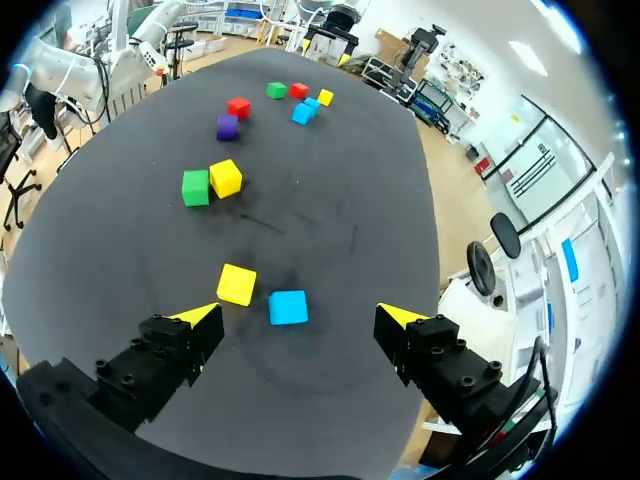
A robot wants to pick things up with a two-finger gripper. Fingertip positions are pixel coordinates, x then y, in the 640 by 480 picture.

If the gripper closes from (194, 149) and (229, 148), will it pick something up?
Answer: No

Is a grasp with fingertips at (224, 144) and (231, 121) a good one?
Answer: Yes

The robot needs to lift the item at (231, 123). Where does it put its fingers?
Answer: [[210, 131], [242, 132]]

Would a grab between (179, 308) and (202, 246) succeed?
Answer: No

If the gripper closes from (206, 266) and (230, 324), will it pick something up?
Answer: No

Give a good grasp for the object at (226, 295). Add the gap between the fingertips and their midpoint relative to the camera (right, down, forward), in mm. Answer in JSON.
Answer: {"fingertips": [[211, 280], [261, 295]], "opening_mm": 53, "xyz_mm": [-69, 55, 194]}

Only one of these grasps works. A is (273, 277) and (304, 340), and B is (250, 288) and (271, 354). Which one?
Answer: A

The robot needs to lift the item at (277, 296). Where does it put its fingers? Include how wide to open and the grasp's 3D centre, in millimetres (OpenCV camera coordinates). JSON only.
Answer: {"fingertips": [[258, 311], [309, 307]], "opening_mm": 53, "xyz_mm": [-22, 77, 200]}

